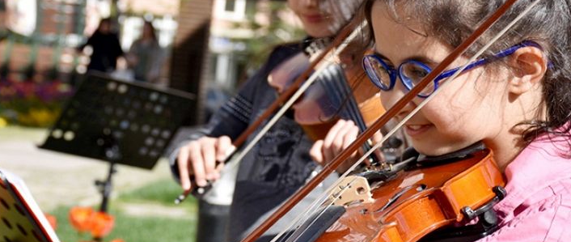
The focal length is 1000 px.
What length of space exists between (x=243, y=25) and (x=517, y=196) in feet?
68.7

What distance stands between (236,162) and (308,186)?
0.85 meters

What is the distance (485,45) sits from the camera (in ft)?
4.90

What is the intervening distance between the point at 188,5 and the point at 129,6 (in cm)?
154

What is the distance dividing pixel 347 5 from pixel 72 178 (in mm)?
6332

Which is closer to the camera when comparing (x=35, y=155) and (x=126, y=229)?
(x=126, y=229)

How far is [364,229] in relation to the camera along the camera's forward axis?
1.52 metres

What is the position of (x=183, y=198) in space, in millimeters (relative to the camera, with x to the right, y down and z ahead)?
(-236, 181, 2327)

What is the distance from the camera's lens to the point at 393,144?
82.6 inches

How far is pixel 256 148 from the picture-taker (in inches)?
101

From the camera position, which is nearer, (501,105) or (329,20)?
(501,105)

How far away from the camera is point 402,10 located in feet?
5.30

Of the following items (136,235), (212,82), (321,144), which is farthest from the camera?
(212,82)

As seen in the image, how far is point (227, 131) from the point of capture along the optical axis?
8.84 feet

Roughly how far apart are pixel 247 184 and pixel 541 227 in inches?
46.5

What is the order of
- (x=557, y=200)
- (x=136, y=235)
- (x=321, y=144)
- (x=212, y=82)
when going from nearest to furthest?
(x=557, y=200) < (x=321, y=144) < (x=136, y=235) < (x=212, y=82)

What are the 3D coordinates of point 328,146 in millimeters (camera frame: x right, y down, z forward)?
(87, 51, 2022)

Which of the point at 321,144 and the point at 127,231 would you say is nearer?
the point at 321,144

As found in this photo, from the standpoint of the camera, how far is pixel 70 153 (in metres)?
4.28

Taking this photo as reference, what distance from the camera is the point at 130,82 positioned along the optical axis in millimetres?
4068

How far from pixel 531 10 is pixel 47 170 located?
7501mm

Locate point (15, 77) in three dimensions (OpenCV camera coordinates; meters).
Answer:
(-4.11, -0.67, 15.17)

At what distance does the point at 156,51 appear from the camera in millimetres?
14030
